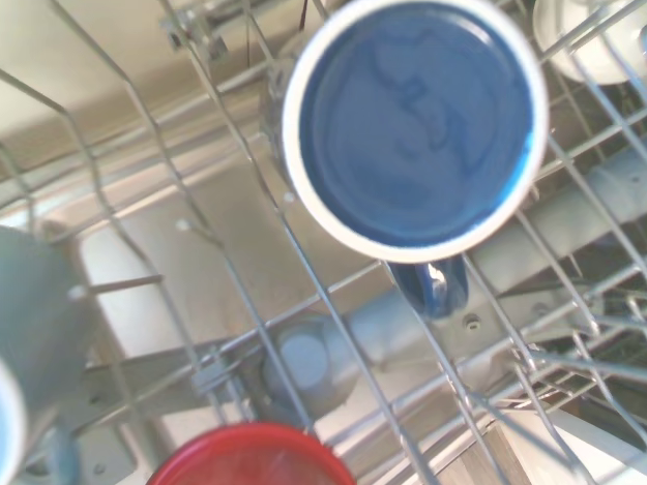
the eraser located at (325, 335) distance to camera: no eraser in view
